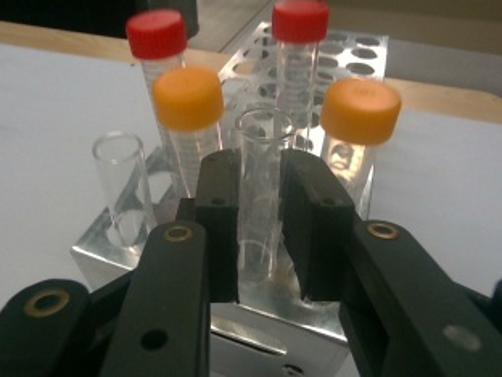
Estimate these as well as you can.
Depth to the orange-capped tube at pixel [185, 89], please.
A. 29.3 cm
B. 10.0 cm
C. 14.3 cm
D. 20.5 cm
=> B.
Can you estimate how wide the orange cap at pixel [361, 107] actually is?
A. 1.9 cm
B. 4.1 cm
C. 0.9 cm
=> A.
